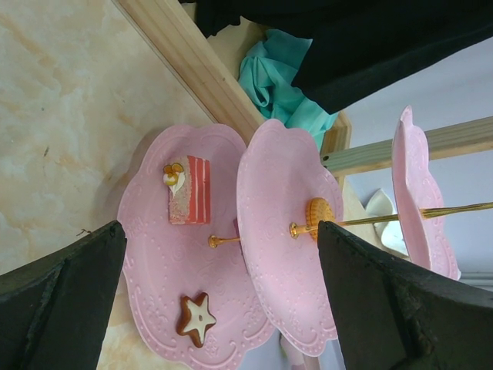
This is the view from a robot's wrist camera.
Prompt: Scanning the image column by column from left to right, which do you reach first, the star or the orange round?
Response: The star.

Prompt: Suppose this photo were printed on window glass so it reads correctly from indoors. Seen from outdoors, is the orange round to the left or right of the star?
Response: Left.

